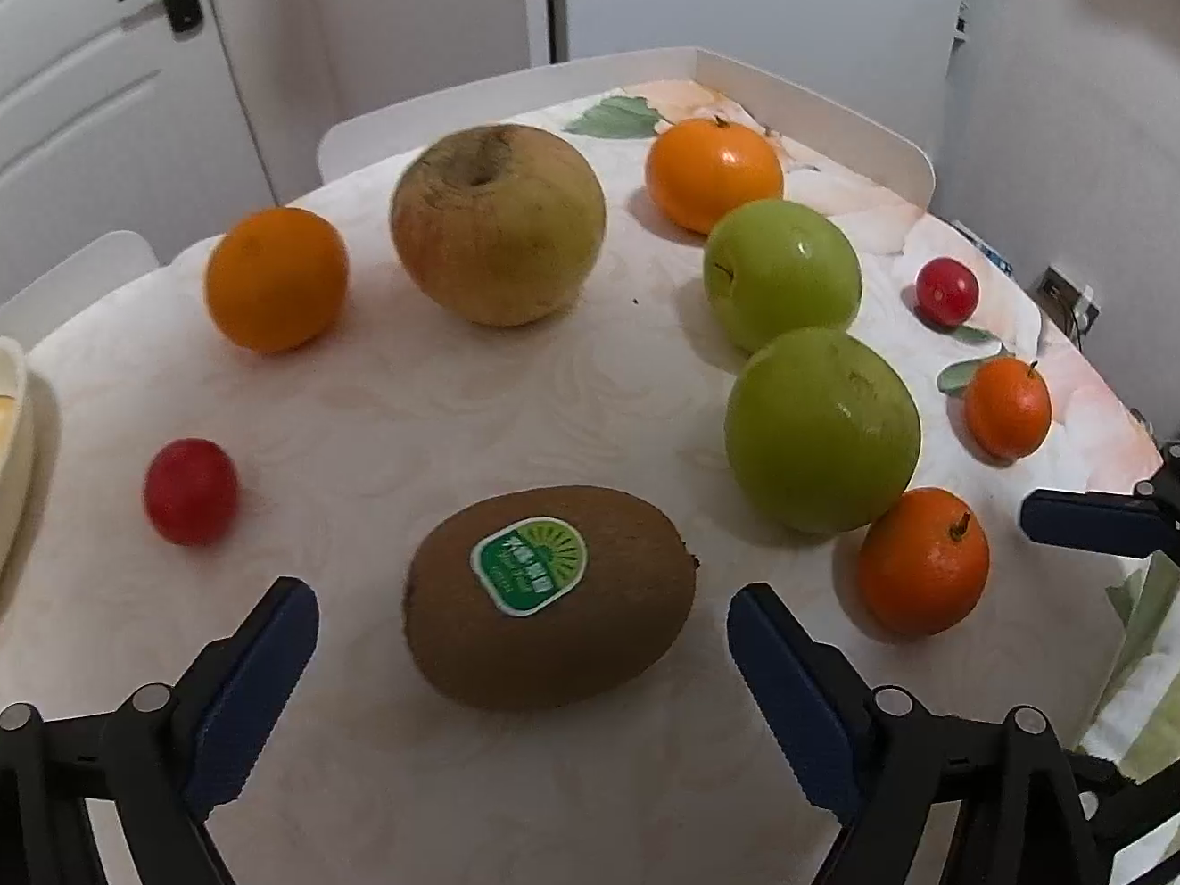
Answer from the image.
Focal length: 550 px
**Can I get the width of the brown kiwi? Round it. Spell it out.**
six centimetres

